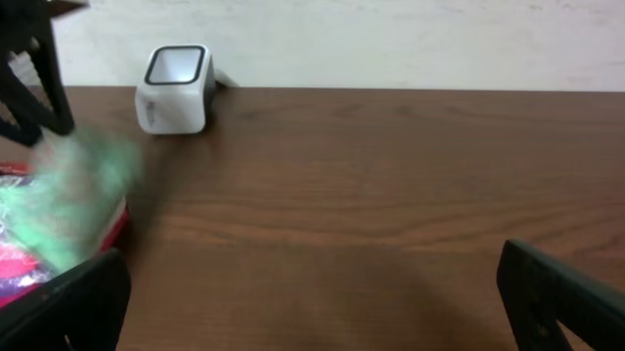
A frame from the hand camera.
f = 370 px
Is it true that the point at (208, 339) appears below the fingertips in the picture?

Yes

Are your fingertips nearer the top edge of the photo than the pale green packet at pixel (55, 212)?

No

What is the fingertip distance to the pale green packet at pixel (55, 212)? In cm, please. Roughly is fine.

Approximately 26 centimetres

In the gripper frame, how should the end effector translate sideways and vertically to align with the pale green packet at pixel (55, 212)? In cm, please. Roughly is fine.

Left by 19 centimetres; down by 9 centimetres

